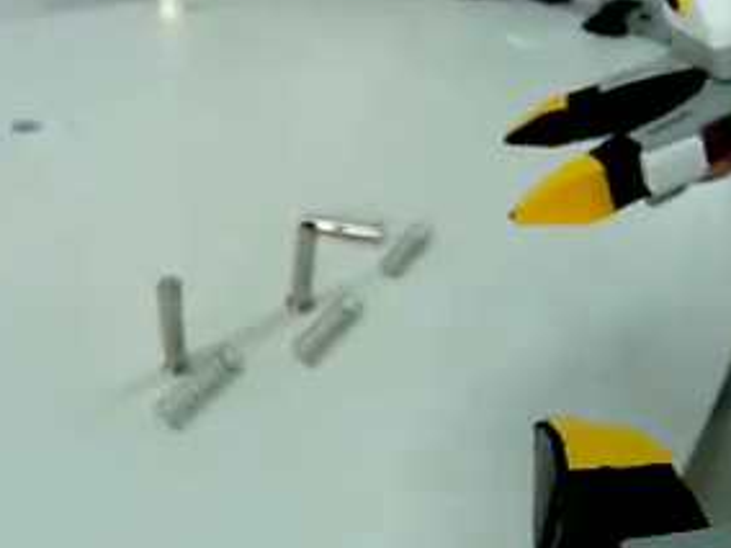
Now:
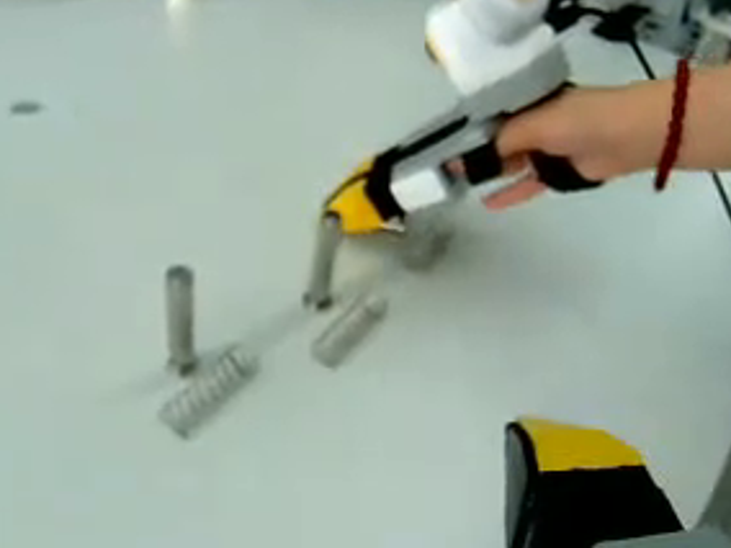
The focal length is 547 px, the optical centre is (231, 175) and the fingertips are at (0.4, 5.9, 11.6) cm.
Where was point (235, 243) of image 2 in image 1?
[222, 252]
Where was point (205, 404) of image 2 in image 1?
[196, 399]
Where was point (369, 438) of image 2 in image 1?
[346, 428]
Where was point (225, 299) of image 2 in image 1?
[212, 306]
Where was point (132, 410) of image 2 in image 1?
[125, 408]
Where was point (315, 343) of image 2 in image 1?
[296, 342]
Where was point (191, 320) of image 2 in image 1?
[182, 325]
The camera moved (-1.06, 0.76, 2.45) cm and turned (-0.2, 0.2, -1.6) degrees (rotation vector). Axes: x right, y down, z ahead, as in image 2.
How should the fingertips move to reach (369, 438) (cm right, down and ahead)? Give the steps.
Match in image 1: (346, 428)
Lens distortion: too large to triangulate
Estimated depth ~ 21.5 cm
Right of the camera ~ 6.1 cm
Down from the camera ~ 11.6 cm
From the fingertips = (right, down, depth) - fingertips = (6.1, 11.6, 21.5) - (0.4, 5.9, 11.6) = (5.7, 5.7, 9.9) cm
Is that point where the fingertips would close? no
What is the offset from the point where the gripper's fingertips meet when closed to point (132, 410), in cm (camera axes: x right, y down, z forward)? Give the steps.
Match in image 1: (125, 408)
Lens distortion: too large to triangulate
Estimated depth ~ 22.6 cm
Right of the camera ~ -4.4 cm
Down from the camera ~ 10.5 cm
From the fingertips = (right, down, depth) - fingertips = (-4.4, 10.5, 22.6) - (0.4, 5.9, 11.6) = (-4.8, 4.6, 11.0) cm
Is that point where the fingertips would close? no
